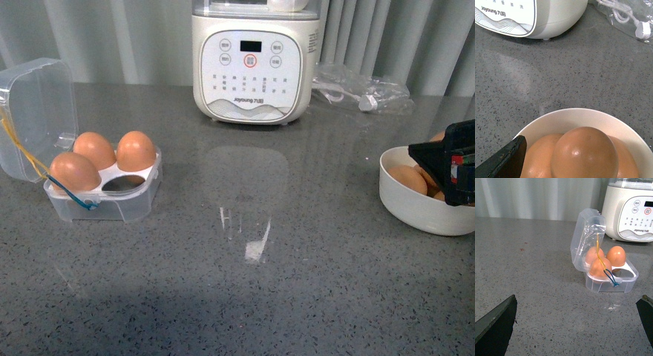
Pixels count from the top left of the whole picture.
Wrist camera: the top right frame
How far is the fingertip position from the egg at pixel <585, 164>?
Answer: The fingertips are 0.7 inches from the egg at pixel <585, 164>.
